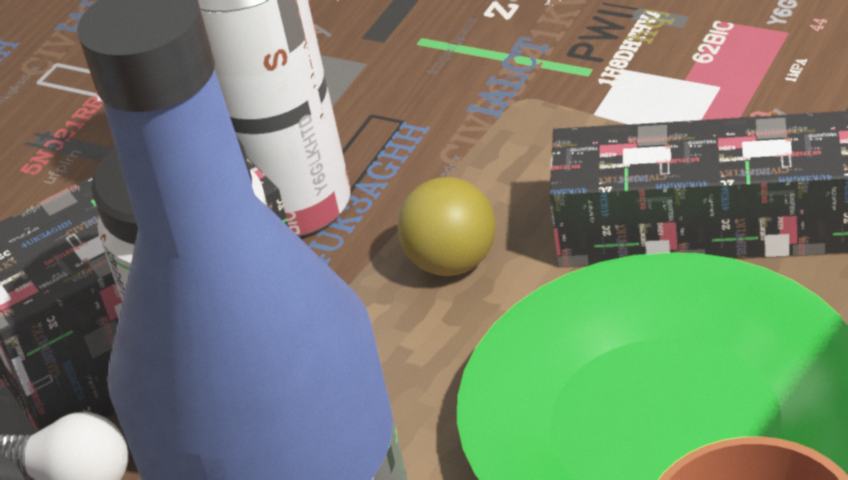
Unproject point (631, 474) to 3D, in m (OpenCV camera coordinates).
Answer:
(0.079, 0.090, 0.696)

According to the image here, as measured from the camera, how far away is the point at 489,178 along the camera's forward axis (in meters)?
0.846

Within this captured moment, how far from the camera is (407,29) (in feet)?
3.104

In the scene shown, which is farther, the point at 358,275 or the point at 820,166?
the point at 358,275

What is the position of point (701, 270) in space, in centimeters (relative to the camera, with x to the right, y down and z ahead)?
(11.5, 1.3, 75.5)

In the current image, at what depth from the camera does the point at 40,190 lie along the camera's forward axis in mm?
890

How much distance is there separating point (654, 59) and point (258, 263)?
18.09 inches

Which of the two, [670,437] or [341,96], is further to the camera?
[341,96]

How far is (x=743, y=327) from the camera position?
2.422 feet

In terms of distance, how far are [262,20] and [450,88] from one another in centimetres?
17.0

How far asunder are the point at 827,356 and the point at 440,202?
0.174 metres

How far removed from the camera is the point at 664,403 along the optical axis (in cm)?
72.1

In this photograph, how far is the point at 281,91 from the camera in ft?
2.551

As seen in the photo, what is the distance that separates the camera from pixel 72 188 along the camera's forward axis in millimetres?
772

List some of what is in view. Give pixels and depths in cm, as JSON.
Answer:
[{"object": "ball", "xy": [446, 226], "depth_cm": 77.1}]

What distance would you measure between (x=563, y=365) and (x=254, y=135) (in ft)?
0.557

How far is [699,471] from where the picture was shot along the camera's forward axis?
598 mm

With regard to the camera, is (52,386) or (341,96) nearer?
(52,386)
